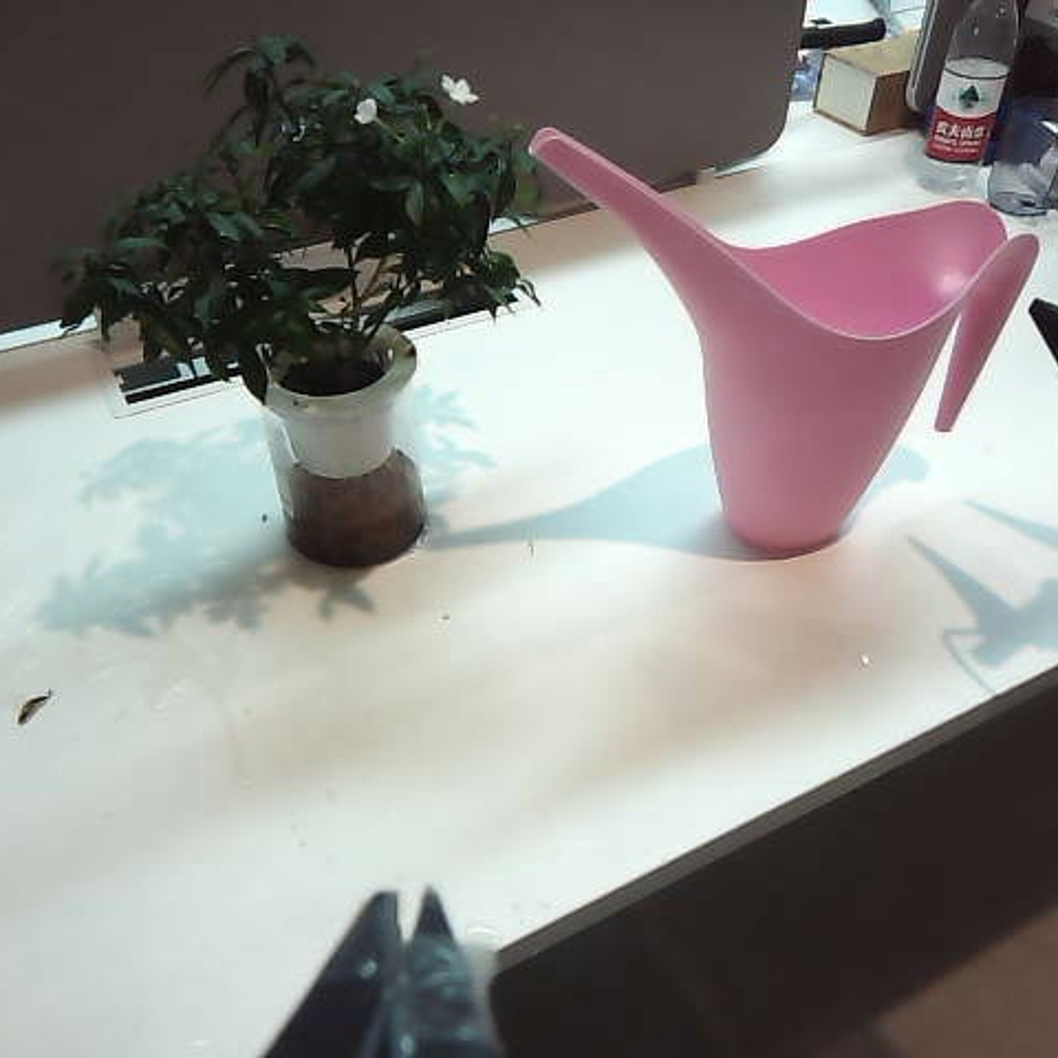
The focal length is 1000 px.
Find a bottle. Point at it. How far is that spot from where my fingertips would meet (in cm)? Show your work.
Where the fingertips would meet: pixel (405, 932), depth ≈ 9.5 cm
Bottle: pixel (986, 34), depth ≈ 105.0 cm
Forward = object depth − fingertip depth = 105.0 − 9.5 = 95.5 cm
Right of the fingertips ≈ 51.3 cm
Down from the fingertips ≈ -55.8 cm
Straight-line distance = √(forward² + right² + down²) = √(95.5² + 51.3² + (-55.8)²) = 121.9 cm
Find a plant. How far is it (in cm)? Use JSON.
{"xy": [344, 164], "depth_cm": 49.5}
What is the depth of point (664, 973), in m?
1.157
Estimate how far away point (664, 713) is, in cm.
60.3
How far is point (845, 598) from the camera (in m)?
0.672
